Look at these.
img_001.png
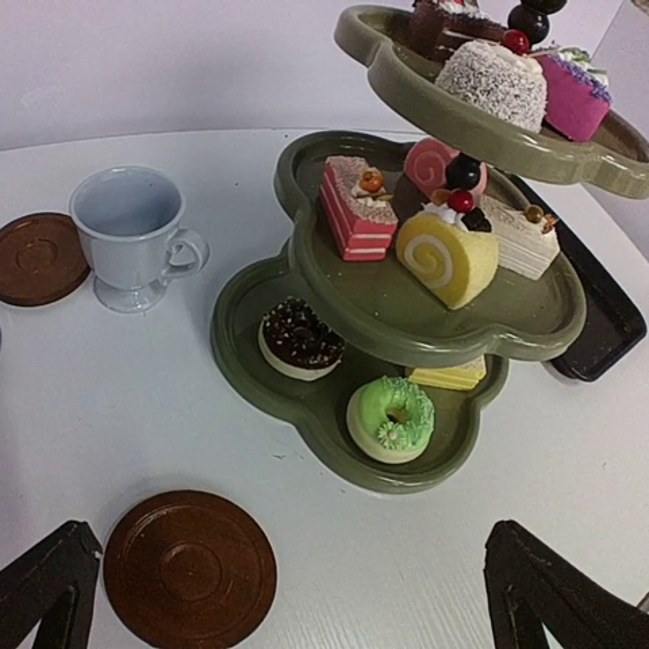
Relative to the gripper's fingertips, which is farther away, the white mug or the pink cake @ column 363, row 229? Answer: white mug
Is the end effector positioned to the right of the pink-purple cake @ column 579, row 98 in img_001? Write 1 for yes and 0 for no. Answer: 0
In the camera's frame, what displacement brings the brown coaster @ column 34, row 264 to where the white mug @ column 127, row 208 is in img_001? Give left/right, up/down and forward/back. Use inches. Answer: right: 3.9, up: 1.6, back: 0.7
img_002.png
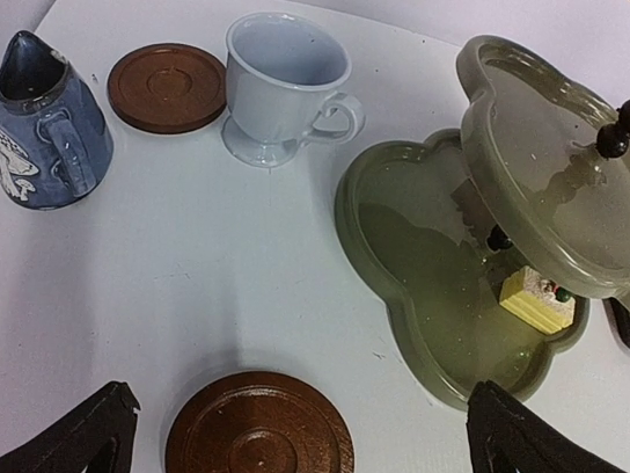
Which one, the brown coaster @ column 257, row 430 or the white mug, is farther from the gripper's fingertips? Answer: white mug
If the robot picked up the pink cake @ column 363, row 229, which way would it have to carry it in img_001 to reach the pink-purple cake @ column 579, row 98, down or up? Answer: up
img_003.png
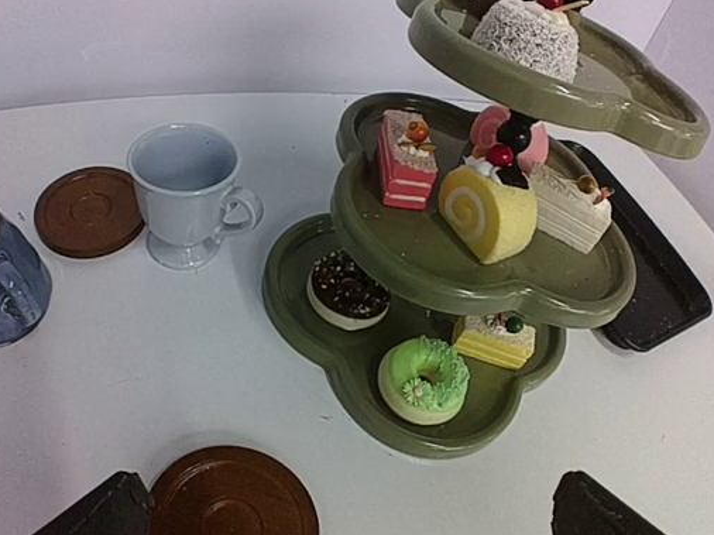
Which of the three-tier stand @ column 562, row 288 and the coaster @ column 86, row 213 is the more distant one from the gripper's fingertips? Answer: coaster
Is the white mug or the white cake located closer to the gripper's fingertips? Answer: white cake
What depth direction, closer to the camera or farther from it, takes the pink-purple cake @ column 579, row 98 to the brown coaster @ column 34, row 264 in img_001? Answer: farther
